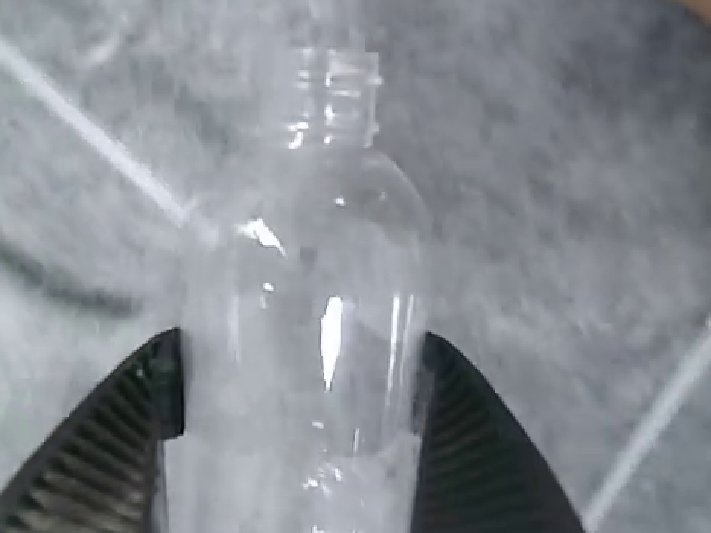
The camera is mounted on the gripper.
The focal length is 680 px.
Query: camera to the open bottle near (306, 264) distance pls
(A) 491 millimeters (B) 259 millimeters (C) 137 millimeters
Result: (C)
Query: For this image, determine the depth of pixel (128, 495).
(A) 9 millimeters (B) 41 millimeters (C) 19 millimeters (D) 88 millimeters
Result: (D)
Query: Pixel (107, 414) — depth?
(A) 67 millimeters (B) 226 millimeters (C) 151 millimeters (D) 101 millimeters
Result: (D)
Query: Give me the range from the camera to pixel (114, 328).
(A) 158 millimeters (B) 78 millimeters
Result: (A)
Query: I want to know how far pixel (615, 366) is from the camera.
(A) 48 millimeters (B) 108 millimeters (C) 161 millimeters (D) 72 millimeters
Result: (C)
